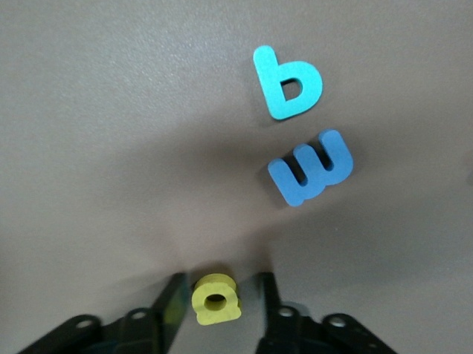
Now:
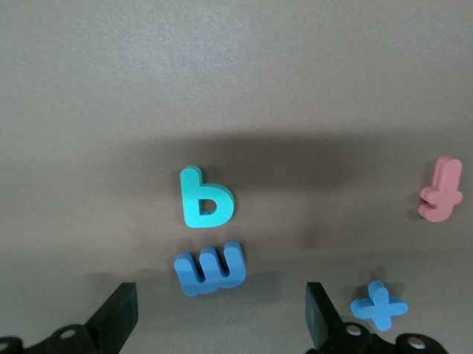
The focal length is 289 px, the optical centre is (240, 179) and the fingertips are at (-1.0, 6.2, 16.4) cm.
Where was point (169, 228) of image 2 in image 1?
[251, 133]
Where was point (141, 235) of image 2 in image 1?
[221, 148]
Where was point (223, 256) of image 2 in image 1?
[320, 147]
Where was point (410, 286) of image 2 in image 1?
out of view
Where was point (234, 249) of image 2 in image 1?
[333, 134]
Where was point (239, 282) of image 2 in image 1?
[346, 172]
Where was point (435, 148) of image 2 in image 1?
out of view
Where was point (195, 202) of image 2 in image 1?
[276, 86]
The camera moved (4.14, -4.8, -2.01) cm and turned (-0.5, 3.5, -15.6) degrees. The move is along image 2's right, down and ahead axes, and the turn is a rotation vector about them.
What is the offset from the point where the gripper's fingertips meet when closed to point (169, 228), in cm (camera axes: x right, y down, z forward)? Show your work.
Match in image 1: (251, 133)
Lens distortion: small
Without the rotation = (251, 133) rotated by (0.5, -3.5, 15.6) degrees = (246, 133)
Disparity in y = 133 - 228 = -95 px
Pixels from centre = 133 - 179 = -46 px
Depth = (focal length * move down - pixels from centre * move ahead) / disparity = (289 * (-4.8) - (-46) * (-2.01)) / (-95) = (-1387.2 - 92.46) / (-95) = -1479.66 / (-95) = 15.6 cm
Right of the camera = (x - centre x) * depth / focal length = (169 - 240) * 15.6 / 289 = -3.8 cm
Down from the camera = (y - centre y) * depth / focal length = (228 - 179) * 15.6 / 289 = 2.6 cm
From the fingertips = (right, down, depth) - fingertips = (-3.8, 2.6, 15.6) - (-1.0, 6.2, 16.4) = (-2.8, -3.6, -0.8) cm
Between the fingers? no
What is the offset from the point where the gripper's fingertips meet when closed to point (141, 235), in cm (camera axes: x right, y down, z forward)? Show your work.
Match in image 1: (221, 148)
Lens distortion: small
Without the rotation = (221, 148) rotated by (0.5, -3.5, 15.6) degrees = (213, 139)
Disparity in y = 139 - 235 = -96 px
Pixels from centre = 139 - 179 = -40 px
Depth = (focal length * move down - pixels from centre * move ahead) / disparity = (289 * (-4.8) - (-40) * (-2.01)) / (-96) = (-1387.2 - 80.4) / (-96) = -1467.6 / (-96) = 15.3 cm
Right of the camera = (x - centre x) * depth / focal length = (141 - 240) * 15.3 / 289 = -5.2 cm
Down from the camera = (y - centre y) * depth / focal length = (235 - 179) * 15.3 / 289 = 3.0 cm
From the fingertips = (right, down, depth) - fingertips = (-5.2, 3.0, 15.3) - (-1.0, 6.2, 16.4) = (-4.2, -3.2, -1.1) cm
Between the fingers? no
